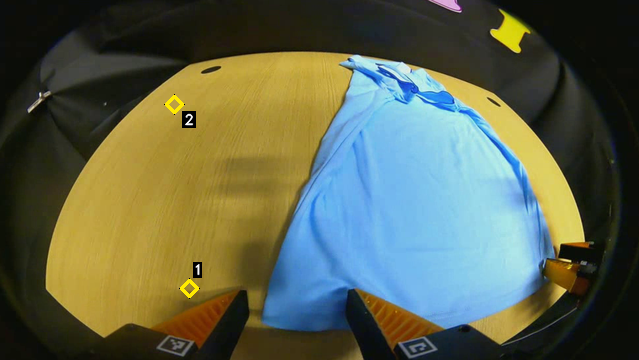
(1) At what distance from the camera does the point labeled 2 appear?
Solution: 317mm from the camera.
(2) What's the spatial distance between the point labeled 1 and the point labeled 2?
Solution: I get 378mm.
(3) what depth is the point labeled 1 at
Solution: I'd say 123mm.
